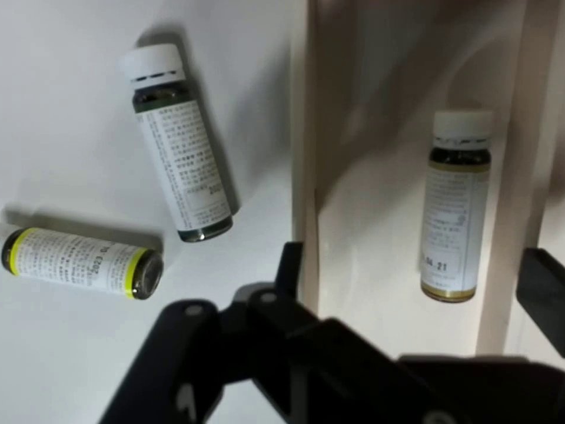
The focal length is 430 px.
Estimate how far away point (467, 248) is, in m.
0.165
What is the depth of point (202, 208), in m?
0.178
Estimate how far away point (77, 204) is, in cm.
20.5
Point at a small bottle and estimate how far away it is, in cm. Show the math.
Location: (165, 106)
Endpoints: (145, 47), (211, 237)
Apparent span = √((211 − 145)² + (237 − 47)²) = 201 px
Actual span ≈ 7.7 cm
Distance from the camera = focal length × actual span / apparent span = 430 × 7.7 / 201 = 16.5 cm
